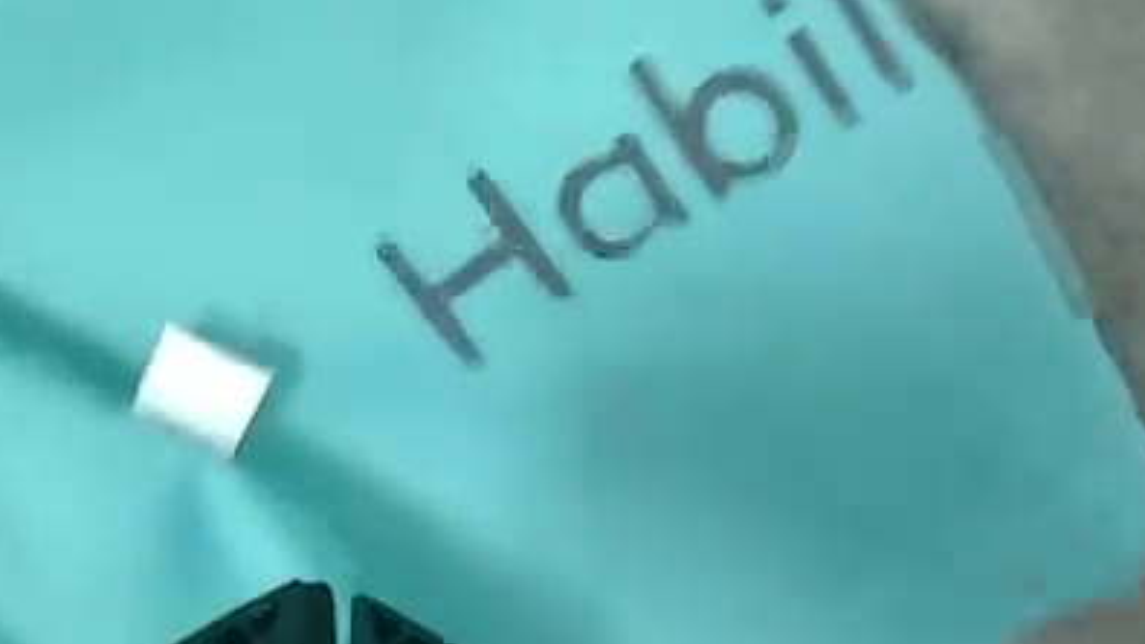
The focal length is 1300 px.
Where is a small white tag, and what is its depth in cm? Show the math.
Pixel: (201, 384)
Endpoints: (145, 362), (260, 416)
Size in the image = √((260 − 145)² + (416 − 362)²) = 127 px
Real size ≈ 1.6 cm
Depth = focal length × real size / size in the image = 1300 × 1.6 / 127 = 16.4 cm
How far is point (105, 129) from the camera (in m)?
0.156
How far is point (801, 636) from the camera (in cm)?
18.2
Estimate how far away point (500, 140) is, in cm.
15.7
